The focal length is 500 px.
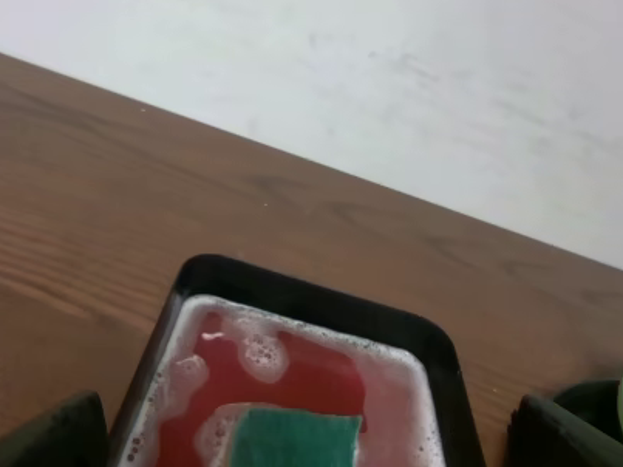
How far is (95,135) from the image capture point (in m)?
0.480

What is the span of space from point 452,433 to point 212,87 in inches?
16.61

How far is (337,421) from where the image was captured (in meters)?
0.284

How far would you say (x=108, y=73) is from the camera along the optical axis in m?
0.549

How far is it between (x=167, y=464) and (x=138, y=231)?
0.650 feet

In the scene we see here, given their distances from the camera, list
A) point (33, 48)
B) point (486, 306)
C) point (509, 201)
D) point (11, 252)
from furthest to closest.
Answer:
1. point (509, 201)
2. point (33, 48)
3. point (486, 306)
4. point (11, 252)

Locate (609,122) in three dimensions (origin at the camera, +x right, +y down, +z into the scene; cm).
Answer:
(32.9, -12.2, 55.3)

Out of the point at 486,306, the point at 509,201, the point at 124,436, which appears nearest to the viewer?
the point at 124,436

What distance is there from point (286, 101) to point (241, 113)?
0.174 ft

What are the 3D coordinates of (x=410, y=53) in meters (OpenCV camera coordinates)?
(0.102, -0.186, 0.522)

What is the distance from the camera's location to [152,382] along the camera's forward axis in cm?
27.1

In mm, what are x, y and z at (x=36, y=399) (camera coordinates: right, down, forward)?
(-139, 84, 250)

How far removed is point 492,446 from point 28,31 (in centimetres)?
58.4

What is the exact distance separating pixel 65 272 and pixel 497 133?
46.0cm

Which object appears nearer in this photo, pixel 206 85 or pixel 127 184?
pixel 127 184

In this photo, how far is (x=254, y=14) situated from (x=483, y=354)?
15.31 inches

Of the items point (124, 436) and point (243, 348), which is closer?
point (124, 436)

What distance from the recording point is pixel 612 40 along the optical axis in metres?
0.508

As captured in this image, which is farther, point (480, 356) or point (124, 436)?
point (480, 356)

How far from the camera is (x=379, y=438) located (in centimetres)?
29.4

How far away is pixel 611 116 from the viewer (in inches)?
21.60

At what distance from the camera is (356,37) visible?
516 millimetres

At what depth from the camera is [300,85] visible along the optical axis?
0.545 meters
